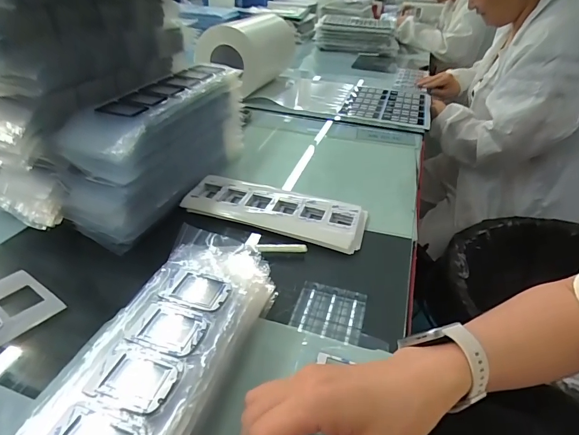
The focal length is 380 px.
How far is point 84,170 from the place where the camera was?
0.409 metres

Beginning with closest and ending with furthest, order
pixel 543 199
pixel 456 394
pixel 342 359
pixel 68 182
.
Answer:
pixel 456 394 → pixel 342 359 → pixel 68 182 → pixel 543 199

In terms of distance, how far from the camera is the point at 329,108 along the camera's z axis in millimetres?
1117

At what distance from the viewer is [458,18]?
201.7cm

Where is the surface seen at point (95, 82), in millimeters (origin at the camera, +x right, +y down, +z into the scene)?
(-237, -164, 459)

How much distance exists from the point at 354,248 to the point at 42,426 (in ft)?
1.094

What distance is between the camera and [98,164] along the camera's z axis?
39.8 centimetres

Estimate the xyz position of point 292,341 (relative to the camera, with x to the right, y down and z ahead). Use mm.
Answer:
(3, 114, 344)

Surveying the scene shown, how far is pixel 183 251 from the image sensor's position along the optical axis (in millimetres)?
341

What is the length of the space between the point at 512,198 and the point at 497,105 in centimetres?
23.7

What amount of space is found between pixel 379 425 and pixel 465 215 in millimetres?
905

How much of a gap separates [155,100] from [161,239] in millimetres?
177

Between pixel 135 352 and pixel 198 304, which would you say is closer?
pixel 135 352

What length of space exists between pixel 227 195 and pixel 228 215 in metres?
0.053

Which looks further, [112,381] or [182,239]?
[182,239]

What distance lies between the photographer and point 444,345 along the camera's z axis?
0.861ft

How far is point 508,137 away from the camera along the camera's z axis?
84.6 cm

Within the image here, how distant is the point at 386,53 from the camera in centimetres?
164.1

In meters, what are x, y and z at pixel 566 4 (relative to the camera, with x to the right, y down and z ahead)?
(0.673, -0.516, 0.911)

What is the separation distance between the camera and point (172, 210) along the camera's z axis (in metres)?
0.499

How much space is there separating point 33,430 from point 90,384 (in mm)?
35

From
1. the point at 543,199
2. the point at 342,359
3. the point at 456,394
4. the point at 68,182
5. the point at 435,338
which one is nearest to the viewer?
the point at 456,394

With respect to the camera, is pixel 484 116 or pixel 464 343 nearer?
pixel 464 343
